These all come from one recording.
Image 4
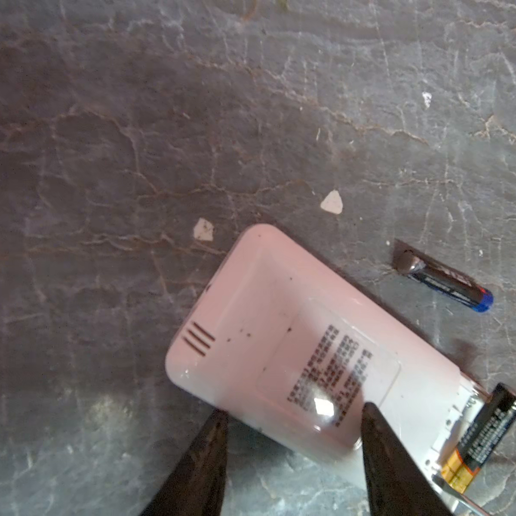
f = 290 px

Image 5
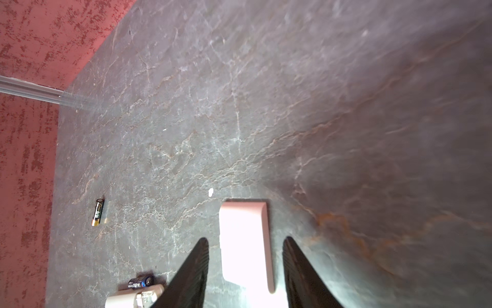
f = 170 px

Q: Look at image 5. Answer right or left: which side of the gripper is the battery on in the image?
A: left
